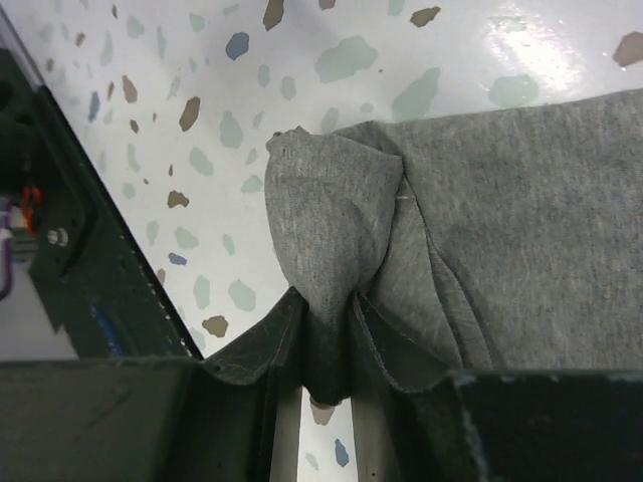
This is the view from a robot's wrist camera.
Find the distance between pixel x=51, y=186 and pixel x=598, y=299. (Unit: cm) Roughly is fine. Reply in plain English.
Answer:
That's roughly 33 centimetres.
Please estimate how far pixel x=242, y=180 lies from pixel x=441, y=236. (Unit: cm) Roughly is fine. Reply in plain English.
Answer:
approx 10 centimetres
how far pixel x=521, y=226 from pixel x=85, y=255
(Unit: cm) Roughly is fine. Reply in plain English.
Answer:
About 28 centimetres.
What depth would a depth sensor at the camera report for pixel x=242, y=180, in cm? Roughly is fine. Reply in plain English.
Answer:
Close to 19 centimetres.
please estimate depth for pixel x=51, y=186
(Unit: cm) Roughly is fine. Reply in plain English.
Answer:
It's 28 centimetres away.
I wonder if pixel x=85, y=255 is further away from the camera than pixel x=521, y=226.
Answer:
yes
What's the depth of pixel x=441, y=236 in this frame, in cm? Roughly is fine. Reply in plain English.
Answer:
Estimated at 13 centimetres.
